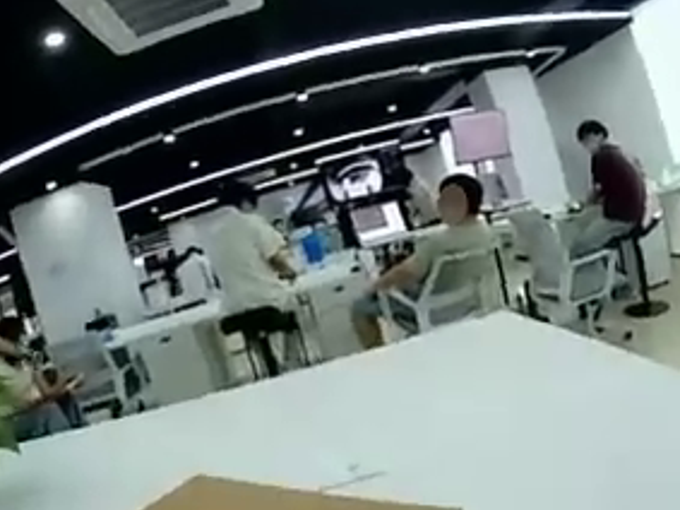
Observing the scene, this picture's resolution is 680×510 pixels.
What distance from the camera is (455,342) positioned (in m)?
1.08

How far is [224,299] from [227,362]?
92.1 centimetres

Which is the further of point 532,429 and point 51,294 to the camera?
point 51,294

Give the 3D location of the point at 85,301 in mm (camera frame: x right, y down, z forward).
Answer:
(-2615, 439, 4745)

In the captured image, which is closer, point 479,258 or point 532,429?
point 532,429

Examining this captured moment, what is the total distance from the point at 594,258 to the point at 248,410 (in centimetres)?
263.8

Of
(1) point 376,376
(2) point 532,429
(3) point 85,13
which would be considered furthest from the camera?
(3) point 85,13

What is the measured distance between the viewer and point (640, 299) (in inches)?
145.59

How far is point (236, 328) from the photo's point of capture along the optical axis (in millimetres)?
2785

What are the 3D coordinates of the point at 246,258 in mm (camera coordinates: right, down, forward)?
(-511, 17, 2750)

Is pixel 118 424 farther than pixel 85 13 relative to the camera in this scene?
No

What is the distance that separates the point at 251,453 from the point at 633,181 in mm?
3504

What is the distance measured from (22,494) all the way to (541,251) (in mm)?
2952

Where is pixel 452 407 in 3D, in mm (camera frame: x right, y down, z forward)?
(178, 226, 738)

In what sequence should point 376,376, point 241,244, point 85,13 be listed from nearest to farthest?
point 376,376, point 85,13, point 241,244

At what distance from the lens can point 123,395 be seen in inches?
122.22

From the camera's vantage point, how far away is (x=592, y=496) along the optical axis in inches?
16.28

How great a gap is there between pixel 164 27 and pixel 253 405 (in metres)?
2.42

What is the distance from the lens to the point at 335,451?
0.68m

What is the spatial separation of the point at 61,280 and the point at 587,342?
5104 millimetres

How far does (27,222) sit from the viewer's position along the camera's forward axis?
184.60 inches

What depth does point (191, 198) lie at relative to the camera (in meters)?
5.71

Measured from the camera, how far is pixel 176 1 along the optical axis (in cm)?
237.2
